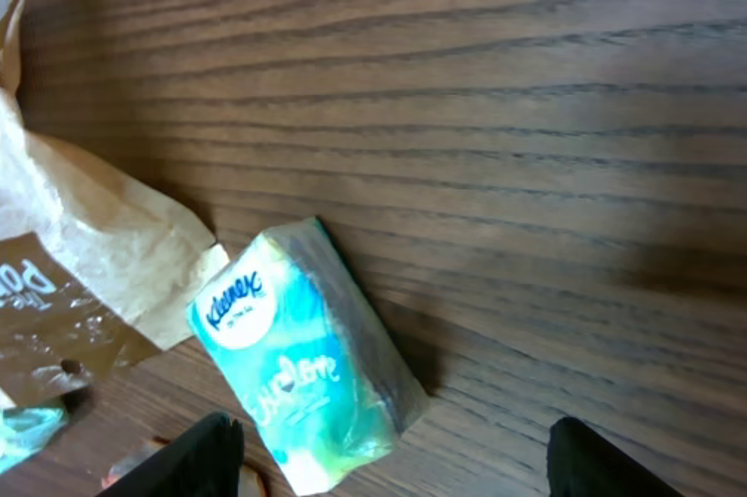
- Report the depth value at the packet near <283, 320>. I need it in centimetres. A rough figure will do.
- 14 cm
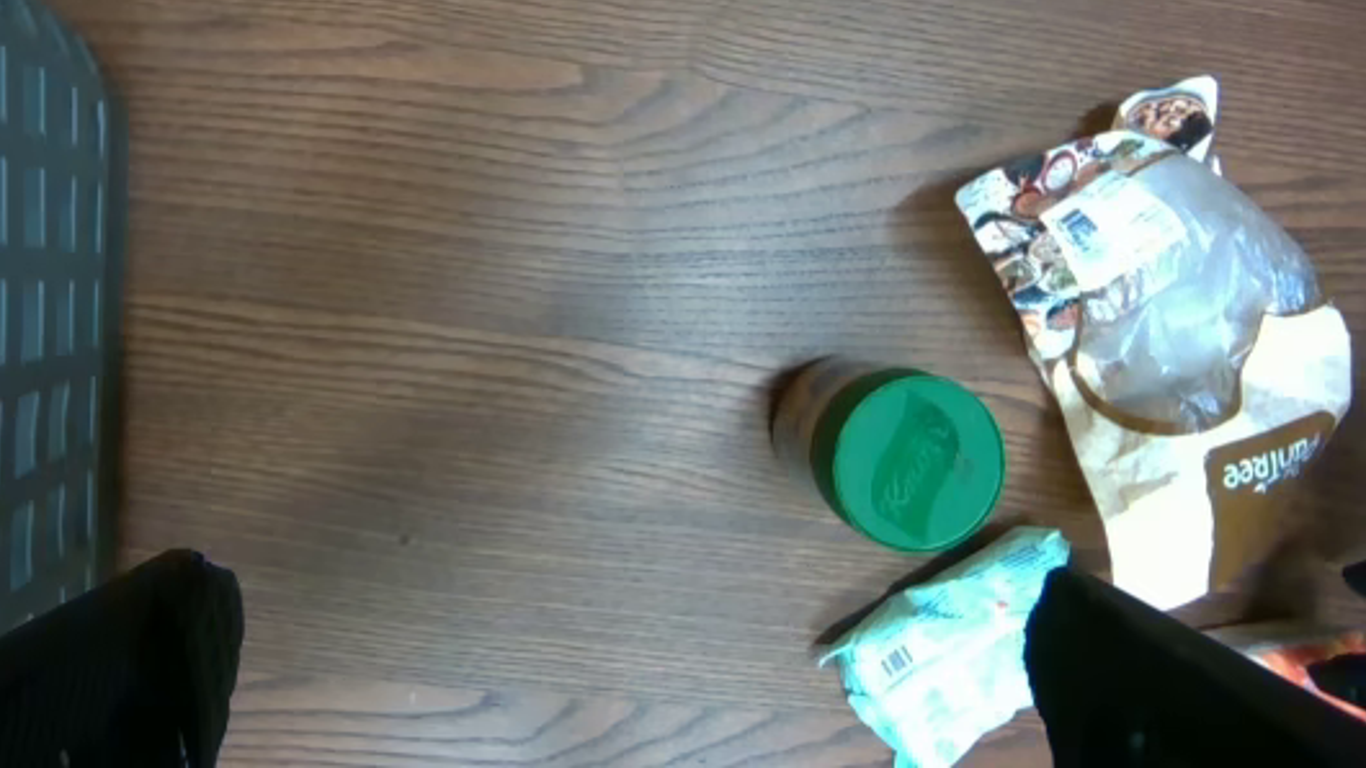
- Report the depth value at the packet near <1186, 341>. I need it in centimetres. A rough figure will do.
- 36 cm
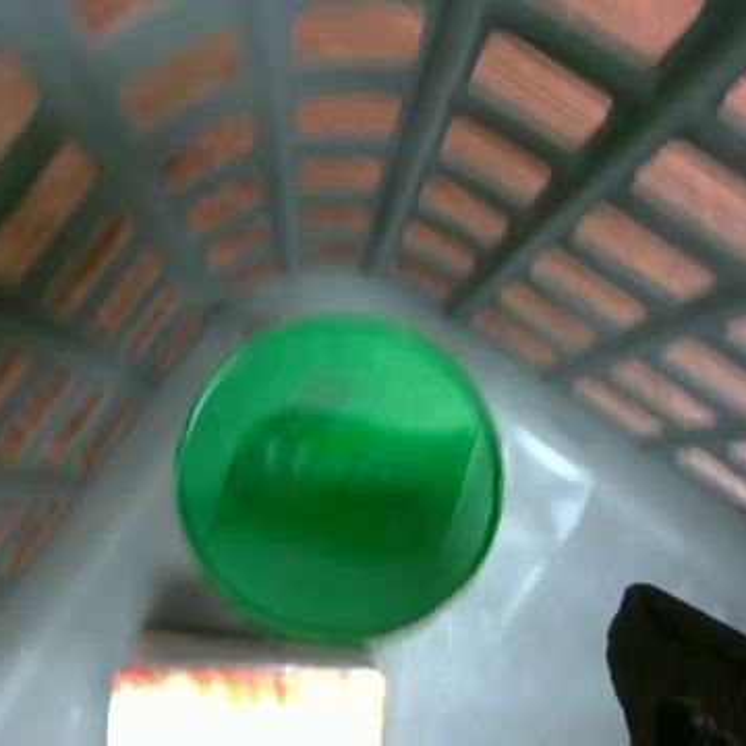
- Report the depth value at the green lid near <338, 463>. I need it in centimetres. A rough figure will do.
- 14 cm
